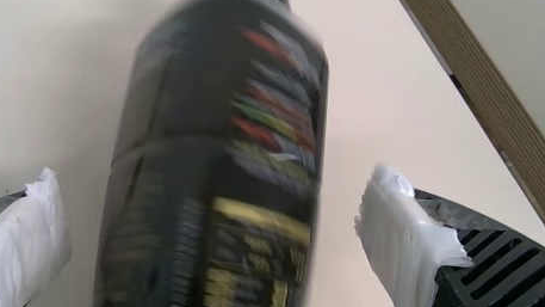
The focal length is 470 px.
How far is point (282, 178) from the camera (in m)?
0.12
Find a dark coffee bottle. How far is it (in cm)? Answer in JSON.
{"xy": [208, 228], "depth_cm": 10.6}
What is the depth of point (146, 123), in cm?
12.0
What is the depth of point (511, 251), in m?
0.08
